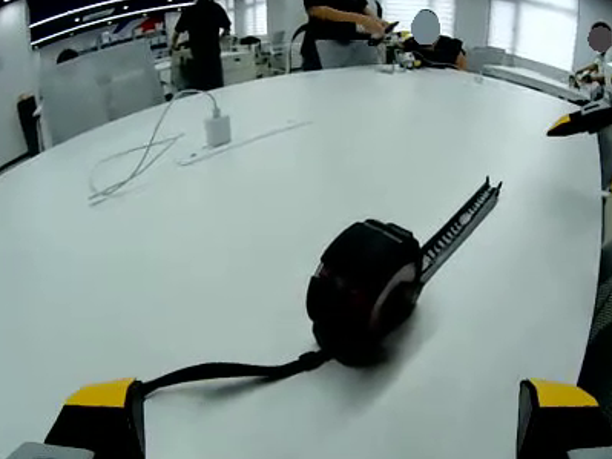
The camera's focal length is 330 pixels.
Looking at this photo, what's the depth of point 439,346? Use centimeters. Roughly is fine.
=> 22
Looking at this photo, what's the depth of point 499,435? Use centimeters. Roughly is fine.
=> 16
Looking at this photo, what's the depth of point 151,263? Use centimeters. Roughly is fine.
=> 31
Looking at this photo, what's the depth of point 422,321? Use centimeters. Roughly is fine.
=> 24
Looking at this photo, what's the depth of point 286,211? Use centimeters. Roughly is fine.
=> 38
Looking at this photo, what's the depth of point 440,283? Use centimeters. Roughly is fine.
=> 27
